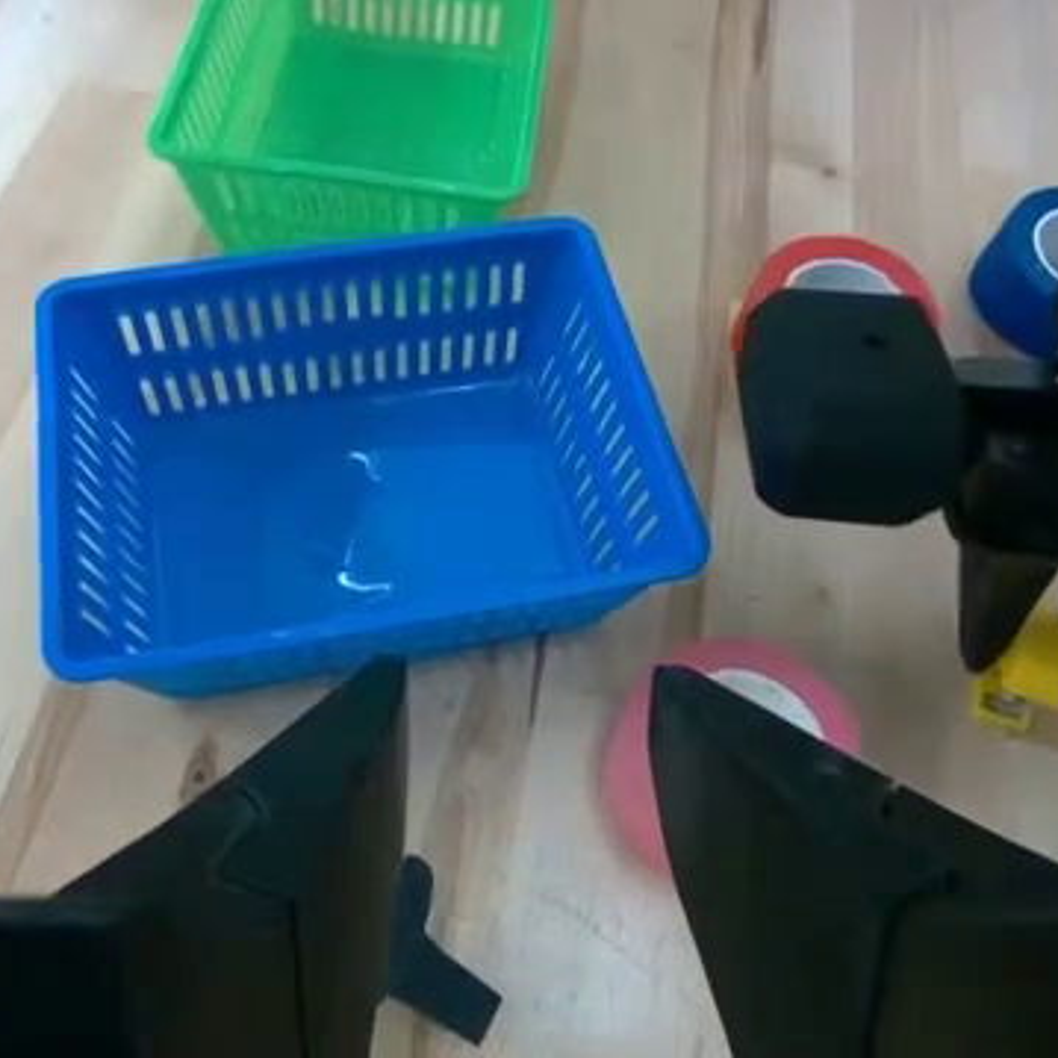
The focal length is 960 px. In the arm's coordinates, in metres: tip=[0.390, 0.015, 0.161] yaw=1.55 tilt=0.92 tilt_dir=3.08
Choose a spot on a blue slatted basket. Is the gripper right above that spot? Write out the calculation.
Blue slatted basket: at (352, 455)
Spot straight below the gripper: (451, 945)
Offset right in the picture ≈ -0.032 m
Offset up in the picture ≈ 0.140 m
Picture right, in the arm's axes = (cos(yaw), sin(yaw)) = (cos(1.55), sin(1.55)) = (0.021, 1.000)
Picture up, in the arm's axes = (-sin(yaw), cos(yaw)) = (-1.000, 0.021)
Move = offset right * picture right + offset up * picture up = -0.032 * (0.021, 1.000) + 0.140 * (-1.000, 0.021) = (-0.141, -0.029) m
New position = tip + move = (0.390, 0.015) + (-0.141, -0.029) = (0.249, -0.014) m
Length of the move = sqrt((-0.141)^2 + (-0.029)^2) = 0.144 m
Lined up (within 0.02 m)? 0.144 >= 0.02, so no
